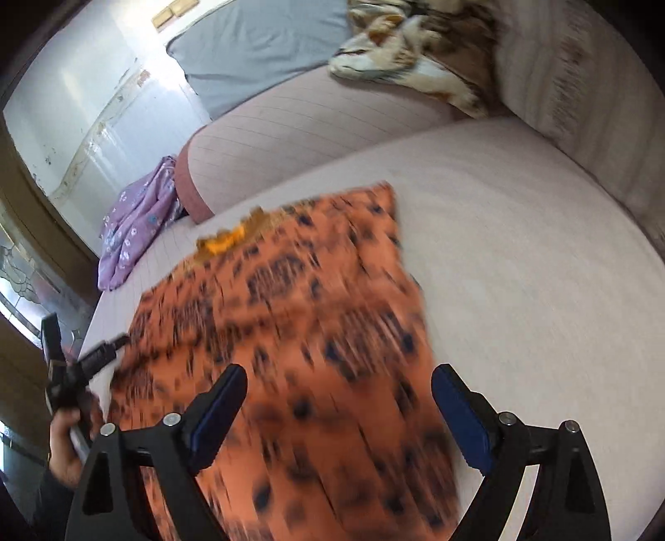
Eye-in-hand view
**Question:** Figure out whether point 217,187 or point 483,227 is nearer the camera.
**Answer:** Point 483,227 sits closer.

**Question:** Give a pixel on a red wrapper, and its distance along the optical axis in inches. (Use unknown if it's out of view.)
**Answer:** unknown

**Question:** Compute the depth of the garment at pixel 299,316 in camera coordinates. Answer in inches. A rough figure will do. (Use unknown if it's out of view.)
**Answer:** It's 9in away.

